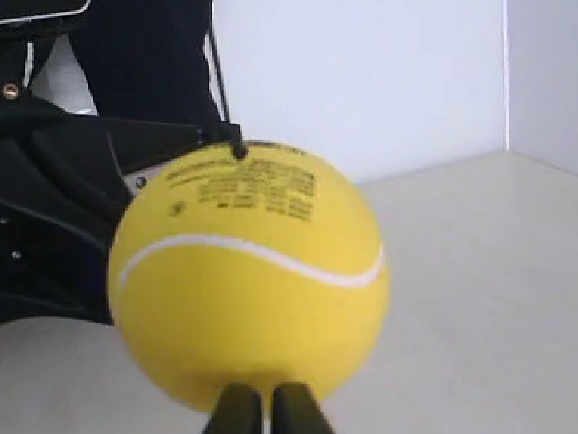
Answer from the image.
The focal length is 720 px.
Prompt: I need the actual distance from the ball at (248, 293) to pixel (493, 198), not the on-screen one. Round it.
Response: 31 inches.

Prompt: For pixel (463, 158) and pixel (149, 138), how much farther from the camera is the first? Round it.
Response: 31 inches.

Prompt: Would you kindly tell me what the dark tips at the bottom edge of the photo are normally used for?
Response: They are normally used for grasping and holding objects.

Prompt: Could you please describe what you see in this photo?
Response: A yellow ball with a curved white line and some dark printed text fills much of the view, with black mechanical parts beside it on the left. Dark gripper tips show at the bottom edge. Behind them are a plain pale surface and a whitish wall.

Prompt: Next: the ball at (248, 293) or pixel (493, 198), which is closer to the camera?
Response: The ball at (248, 293).

